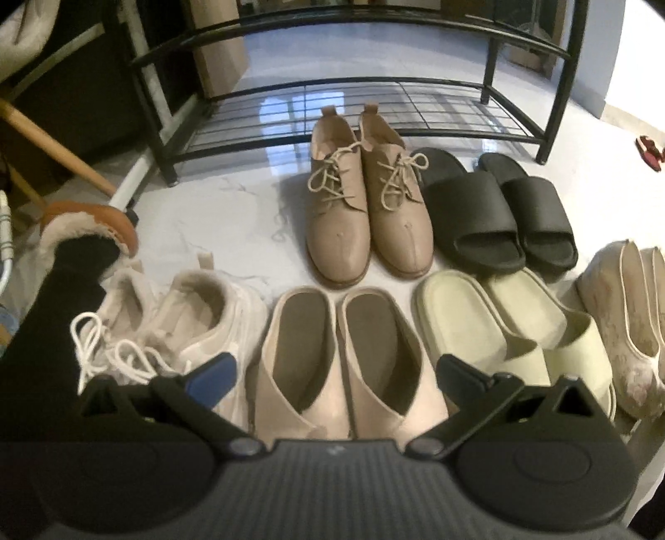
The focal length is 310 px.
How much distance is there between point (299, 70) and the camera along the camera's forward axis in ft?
2.927

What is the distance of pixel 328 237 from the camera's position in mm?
365

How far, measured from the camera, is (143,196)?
1.689 feet

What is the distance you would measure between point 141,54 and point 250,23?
23.8 centimetres

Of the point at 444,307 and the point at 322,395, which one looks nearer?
the point at 322,395

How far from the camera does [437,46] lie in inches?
46.07

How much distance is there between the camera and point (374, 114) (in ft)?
1.303

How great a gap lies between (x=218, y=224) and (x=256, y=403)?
29.1 cm

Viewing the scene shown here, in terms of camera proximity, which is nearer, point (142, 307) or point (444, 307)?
point (142, 307)

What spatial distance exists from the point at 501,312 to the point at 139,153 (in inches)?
33.56

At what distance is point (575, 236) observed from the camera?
1.317ft

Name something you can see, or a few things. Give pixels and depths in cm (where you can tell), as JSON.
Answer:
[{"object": "white sneakers", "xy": [179, 328], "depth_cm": 27.5}, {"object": "tan lace-ups", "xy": [361, 204]}, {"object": "black slides", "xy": [499, 212], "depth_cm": 35.6}, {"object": "white floor", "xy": [233, 216], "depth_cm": 45.3}, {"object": "black rack", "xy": [358, 89], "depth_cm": 73.2}, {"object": "beige mules", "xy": [349, 357], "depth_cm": 29.4}]

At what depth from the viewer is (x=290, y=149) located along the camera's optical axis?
0.553 meters

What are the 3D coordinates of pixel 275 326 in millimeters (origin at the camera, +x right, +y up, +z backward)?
(-64, -48, -317)

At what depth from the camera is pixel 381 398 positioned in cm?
27.9

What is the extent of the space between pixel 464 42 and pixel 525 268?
1.769 m

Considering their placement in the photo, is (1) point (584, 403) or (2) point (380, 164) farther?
(2) point (380, 164)

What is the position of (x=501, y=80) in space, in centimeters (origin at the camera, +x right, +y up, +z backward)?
(62.5, 76.0, -86.1)
